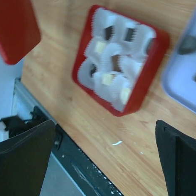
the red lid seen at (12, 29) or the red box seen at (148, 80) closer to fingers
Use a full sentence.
Out of the red lid seen at (12, 29) and the red box seen at (148, 80), the TCP is closer to the red box.
